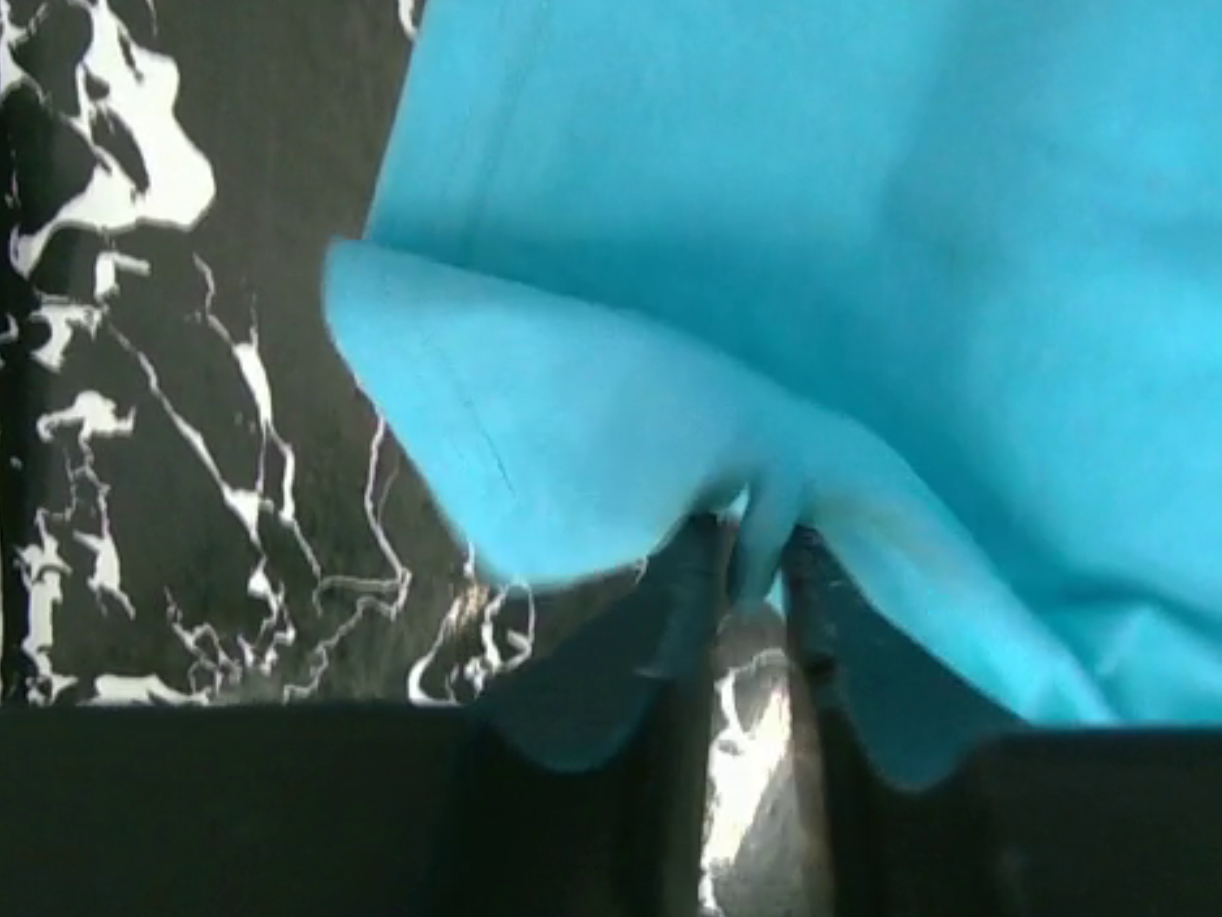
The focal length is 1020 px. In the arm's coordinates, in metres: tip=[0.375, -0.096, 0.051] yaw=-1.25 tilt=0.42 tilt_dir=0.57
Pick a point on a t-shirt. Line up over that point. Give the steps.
T-shirt: at (579, 407)
Where the gripper would land: (754, 537)
Gap right in the picture: about -0.027 m
Gap up in the picture: about 0.017 m
Picture right, in the arm's axes = (cos(yaw), sin(yaw)) = (cos(-1.25), sin(-1.25)) = (0.315, -0.949)
Picture up, in the arm's axes = (-sin(yaw), cos(yaw)) = (0.949, 0.315)
Move = gap right * picture right + gap up * picture up = -0.027 * (0.315, -0.949) + 0.017 * (0.949, 0.315) = (0.008, 0.031) m
New position = tip + move = (0.375, -0.096) + (0.008, 0.031) = (0.383, -0.065) m
Distance to move = sqrt(0.008^2 + 0.031^2) = 0.032 m
Lined up before the move (within 0.02 m)? 0.032 >= 0.02, so no
